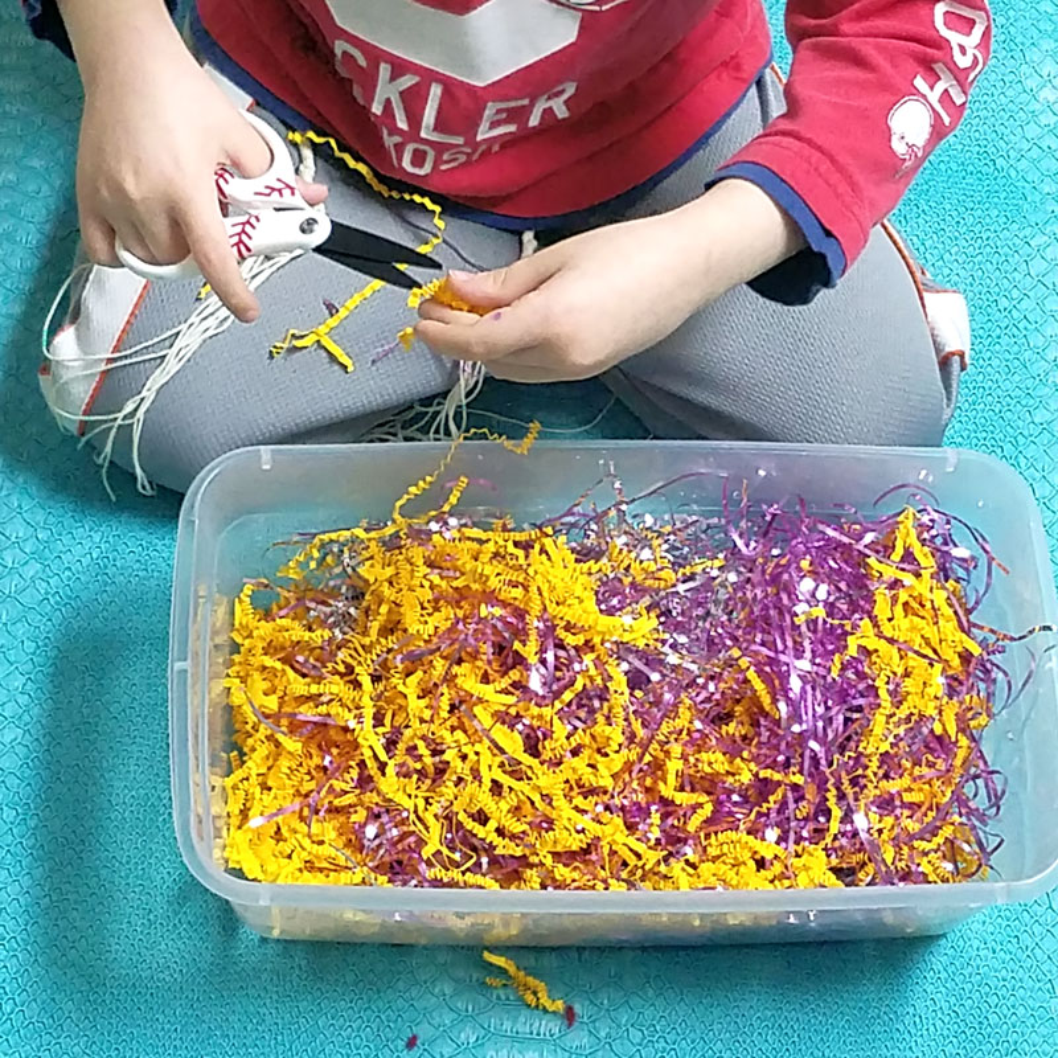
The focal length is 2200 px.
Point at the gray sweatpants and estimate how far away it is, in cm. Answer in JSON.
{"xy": [660, 385], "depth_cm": 103.4}
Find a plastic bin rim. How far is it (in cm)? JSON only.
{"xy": [577, 445], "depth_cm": 99.2}
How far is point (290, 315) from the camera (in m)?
1.014
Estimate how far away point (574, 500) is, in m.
1.019
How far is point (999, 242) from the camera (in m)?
1.154
